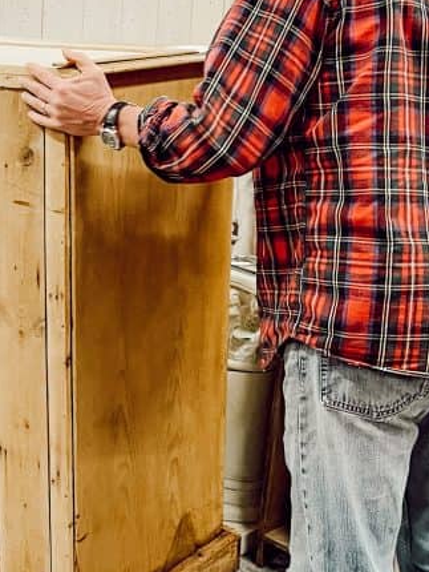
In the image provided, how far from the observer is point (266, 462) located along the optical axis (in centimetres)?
257

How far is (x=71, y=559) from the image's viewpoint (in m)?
1.85

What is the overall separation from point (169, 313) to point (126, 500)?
0.40m

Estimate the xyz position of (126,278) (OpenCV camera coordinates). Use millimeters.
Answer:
(-171, -14, 1875)

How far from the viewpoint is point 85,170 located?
171cm

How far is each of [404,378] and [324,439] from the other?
157 millimetres

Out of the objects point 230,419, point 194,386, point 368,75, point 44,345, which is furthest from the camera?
point 230,419

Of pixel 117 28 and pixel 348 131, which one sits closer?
pixel 348 131

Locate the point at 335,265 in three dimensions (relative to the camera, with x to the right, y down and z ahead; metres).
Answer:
(0.18, -0.03, 1.52)

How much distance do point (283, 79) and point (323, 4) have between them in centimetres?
12

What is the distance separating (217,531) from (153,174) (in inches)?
36.9

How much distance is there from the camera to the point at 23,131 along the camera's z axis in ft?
5.55

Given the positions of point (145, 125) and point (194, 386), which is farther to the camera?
point (194, 386)

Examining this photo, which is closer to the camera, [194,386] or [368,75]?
[368,75]

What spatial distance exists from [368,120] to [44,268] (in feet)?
2.06

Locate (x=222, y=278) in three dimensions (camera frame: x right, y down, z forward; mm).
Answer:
(16, -17, 2200)

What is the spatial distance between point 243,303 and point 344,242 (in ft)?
4.17

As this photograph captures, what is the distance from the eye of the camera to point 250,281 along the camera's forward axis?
274 cm

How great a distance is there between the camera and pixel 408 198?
59.3 inches

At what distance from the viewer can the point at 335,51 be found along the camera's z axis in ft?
4.95

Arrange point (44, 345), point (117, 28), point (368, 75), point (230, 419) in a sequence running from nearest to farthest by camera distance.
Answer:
point (368, 75) < point (44, 345) < point (230, 419) < point (117, 28)

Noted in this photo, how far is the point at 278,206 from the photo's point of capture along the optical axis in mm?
1618

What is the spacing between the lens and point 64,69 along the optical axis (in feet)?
5.41
